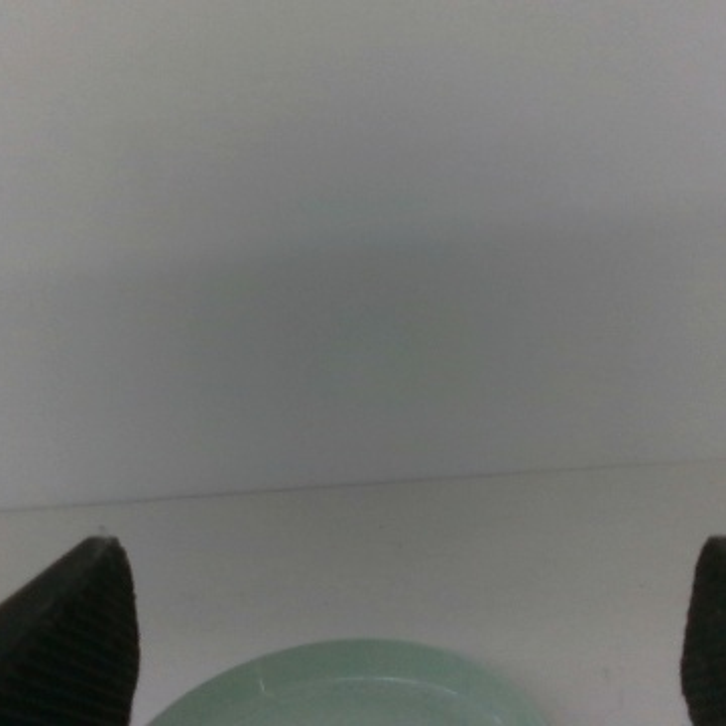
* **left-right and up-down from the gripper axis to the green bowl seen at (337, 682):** Left 17 mm / down 224 mm.
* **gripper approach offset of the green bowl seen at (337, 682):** 262 mm.
